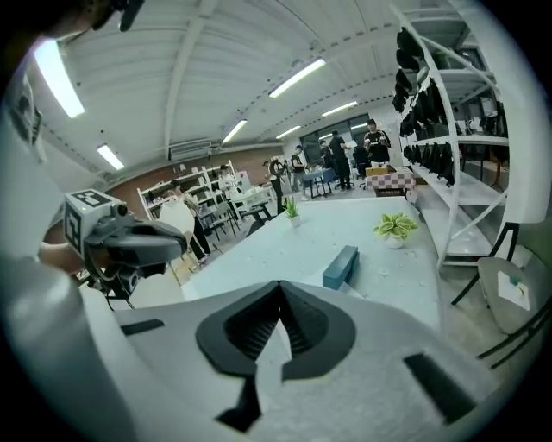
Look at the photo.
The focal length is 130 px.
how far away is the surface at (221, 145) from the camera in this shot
around 401.5cm
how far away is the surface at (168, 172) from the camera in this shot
around 319.5cm
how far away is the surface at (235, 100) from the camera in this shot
around 234.3cm
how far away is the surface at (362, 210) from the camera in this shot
around 48.9cm
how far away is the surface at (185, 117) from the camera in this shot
around 213.9cm
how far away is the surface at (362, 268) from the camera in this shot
around 24.1cm
